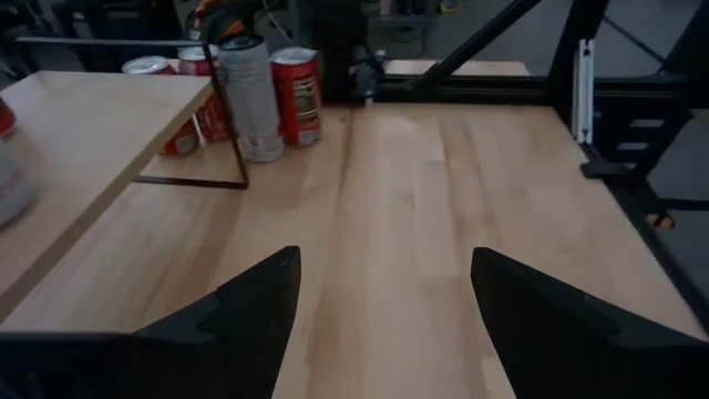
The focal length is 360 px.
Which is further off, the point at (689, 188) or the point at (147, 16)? the point at (147, 16)
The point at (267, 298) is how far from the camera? 7.7cm
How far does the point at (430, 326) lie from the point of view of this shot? 31.2cm
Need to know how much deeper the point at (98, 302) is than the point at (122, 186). 8.8cm
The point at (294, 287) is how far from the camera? 9.7cm
